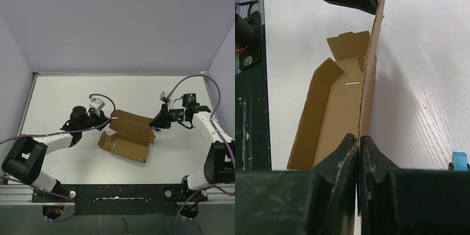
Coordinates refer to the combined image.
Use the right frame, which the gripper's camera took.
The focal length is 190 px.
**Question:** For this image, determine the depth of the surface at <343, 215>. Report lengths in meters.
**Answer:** I'd say 0.061 m.

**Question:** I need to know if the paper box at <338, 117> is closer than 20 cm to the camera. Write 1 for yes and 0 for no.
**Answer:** 0

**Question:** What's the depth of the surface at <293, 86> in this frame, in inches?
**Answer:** Its depth is about 16.7 in.

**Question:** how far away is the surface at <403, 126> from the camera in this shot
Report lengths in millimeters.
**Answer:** It's about 299 mm away.

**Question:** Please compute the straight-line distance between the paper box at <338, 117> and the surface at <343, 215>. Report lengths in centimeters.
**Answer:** About 27.9 cm.

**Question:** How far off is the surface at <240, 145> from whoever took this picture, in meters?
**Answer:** That's 0.427 m.

